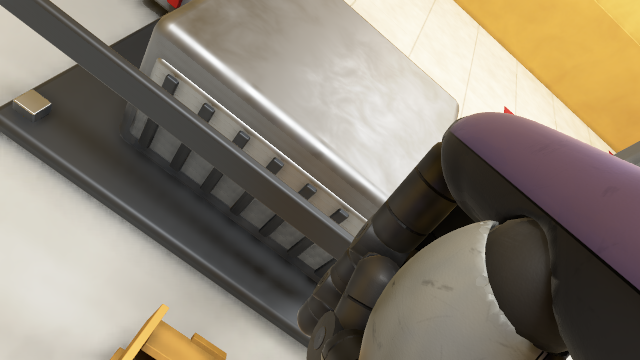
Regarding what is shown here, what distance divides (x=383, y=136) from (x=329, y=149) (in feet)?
0.35

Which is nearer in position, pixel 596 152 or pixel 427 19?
pixel 596 152

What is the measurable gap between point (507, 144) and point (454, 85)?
11.957 feet

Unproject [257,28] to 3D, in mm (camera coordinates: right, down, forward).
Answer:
(-80, -195, 544)

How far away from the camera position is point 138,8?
814 millimetres

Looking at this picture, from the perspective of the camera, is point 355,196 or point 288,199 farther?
point 355,196

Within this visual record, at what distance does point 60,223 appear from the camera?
0.54 metres

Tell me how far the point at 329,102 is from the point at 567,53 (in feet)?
16.65

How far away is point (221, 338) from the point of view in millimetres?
580

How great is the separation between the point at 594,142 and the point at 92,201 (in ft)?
18.21

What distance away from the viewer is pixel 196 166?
57.9 centimetres

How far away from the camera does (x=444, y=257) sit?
0.423 feet

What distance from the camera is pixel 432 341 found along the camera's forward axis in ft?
0.41

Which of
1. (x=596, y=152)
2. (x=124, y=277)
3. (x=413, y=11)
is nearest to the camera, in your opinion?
(x=596, y=152)

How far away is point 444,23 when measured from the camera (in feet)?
13.72

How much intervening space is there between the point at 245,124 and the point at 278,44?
125mm

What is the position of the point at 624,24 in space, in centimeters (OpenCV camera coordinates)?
(313.6, -160.1, 435.3)

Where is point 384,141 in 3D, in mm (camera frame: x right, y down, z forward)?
(87, -52, 570)

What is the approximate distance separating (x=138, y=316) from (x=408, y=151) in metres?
0.42

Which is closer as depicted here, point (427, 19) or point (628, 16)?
point (427, 19)

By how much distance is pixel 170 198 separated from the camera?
24.11 inches

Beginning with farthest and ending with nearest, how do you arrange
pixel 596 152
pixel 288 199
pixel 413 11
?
pixel 413 11, pixel 288 199, pixel 596 152

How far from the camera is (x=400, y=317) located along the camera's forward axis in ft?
0.43
